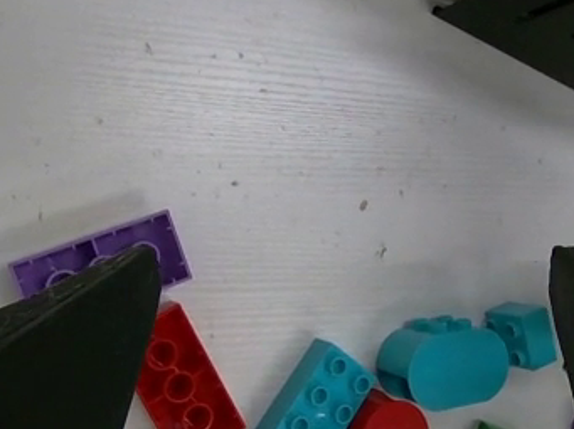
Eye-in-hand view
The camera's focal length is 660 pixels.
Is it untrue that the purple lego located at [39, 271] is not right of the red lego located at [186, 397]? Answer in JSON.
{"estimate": "no"}
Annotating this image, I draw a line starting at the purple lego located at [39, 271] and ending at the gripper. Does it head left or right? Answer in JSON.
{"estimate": "right"}
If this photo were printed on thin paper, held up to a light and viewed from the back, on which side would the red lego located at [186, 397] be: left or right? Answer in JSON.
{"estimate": "right"}
